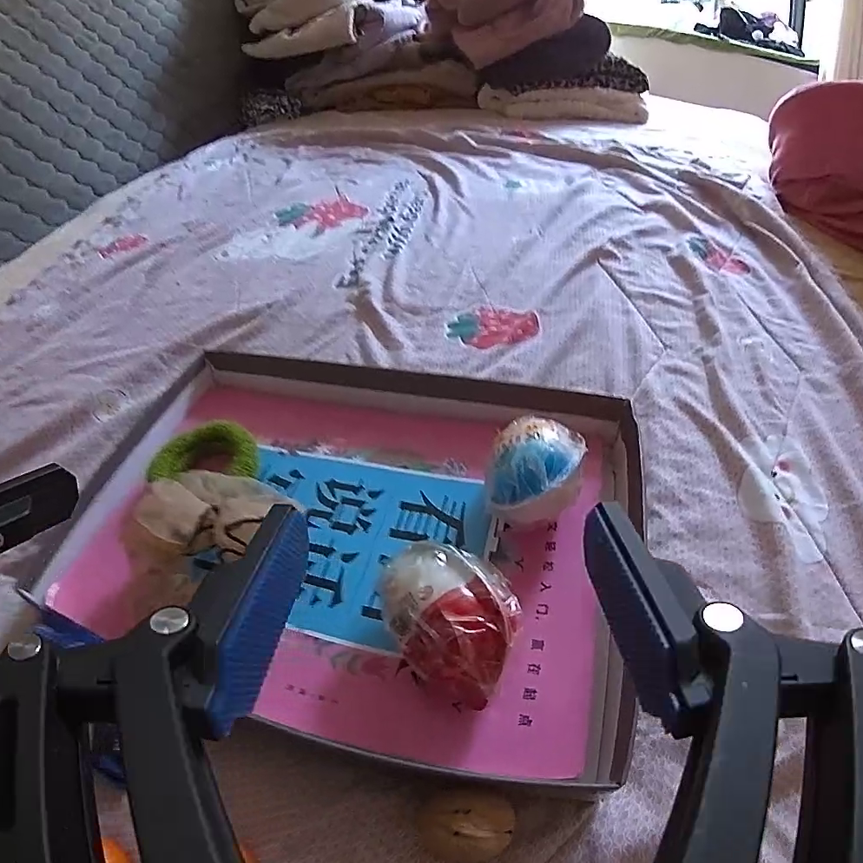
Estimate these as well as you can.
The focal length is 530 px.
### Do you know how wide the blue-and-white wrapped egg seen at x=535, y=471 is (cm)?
4.5 centimeters

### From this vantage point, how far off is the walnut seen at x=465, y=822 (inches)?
5.5 inches

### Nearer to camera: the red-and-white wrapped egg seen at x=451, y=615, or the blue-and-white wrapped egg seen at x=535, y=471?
the red-and-white wrapped egg

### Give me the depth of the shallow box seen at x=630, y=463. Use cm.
28.4 centimeters

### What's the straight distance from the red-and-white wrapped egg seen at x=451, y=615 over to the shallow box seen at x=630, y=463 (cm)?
14.6 centimeters

